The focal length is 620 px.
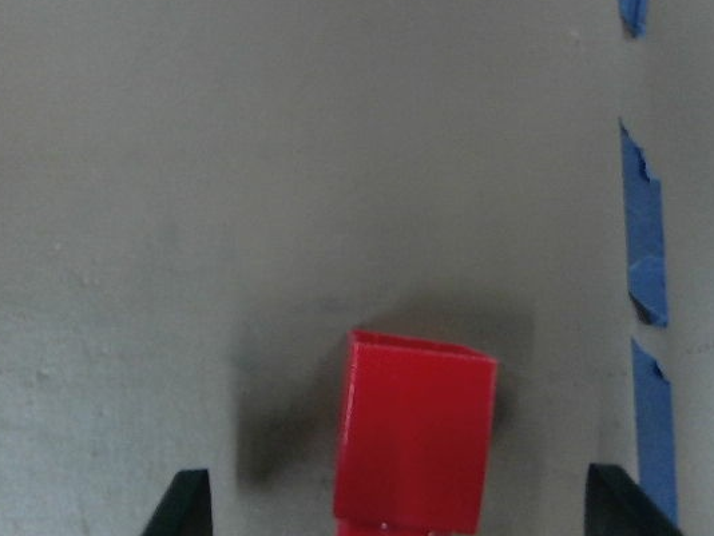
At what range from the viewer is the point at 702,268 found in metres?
0.17

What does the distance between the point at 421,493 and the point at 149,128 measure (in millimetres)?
112

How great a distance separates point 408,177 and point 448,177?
0.035ft

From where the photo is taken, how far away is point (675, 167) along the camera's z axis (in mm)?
169

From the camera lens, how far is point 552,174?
0.549ft

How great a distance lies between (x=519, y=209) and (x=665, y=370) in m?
0.06

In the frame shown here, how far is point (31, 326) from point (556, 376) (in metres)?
0.14

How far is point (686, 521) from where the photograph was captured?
6.62 inches

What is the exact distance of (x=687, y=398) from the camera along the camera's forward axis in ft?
0.55

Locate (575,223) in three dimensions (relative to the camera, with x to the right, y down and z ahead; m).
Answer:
(0.059, -0.012, 0.167)

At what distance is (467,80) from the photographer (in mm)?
166

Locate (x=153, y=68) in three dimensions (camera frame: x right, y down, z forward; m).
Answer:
(-0.053, -0.052, 0.162)

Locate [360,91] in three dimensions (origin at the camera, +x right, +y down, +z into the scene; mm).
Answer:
(1, -47, 165)

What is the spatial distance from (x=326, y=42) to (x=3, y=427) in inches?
5.14

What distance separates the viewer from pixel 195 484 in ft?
0.45

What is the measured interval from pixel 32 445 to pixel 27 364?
2.1 centimetres

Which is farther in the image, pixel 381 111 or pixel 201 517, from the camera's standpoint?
pixel 381 111

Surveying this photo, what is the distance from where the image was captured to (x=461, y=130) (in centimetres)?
16.6

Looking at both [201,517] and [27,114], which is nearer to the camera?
[201,517]

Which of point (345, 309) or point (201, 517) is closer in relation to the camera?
point (201, 517)

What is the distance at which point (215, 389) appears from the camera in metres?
0.16
